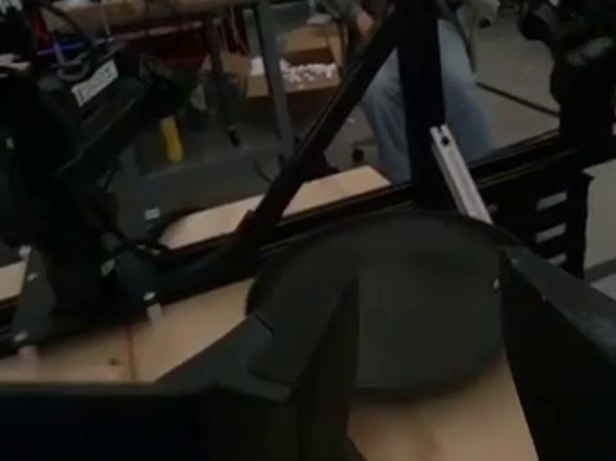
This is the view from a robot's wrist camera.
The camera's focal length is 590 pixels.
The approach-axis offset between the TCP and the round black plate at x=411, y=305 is 13.5 inches.
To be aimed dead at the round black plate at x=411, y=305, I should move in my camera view down.
